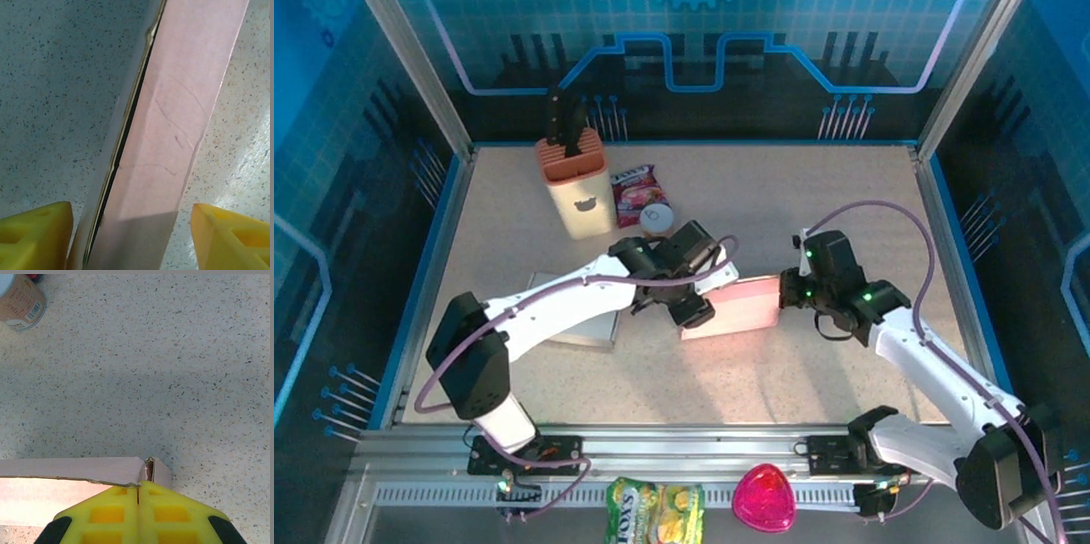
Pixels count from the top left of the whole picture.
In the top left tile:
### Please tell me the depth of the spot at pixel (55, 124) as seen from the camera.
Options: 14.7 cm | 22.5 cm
22.5 cm

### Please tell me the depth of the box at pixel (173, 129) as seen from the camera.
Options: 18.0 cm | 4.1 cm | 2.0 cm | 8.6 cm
8.6 cm

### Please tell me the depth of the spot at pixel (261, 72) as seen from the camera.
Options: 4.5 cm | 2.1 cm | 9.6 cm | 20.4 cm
20.4 cm

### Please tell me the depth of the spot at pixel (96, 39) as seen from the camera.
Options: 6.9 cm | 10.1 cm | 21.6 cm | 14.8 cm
21.6 cm

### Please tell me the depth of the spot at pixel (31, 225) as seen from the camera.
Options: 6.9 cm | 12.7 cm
6.9 cm

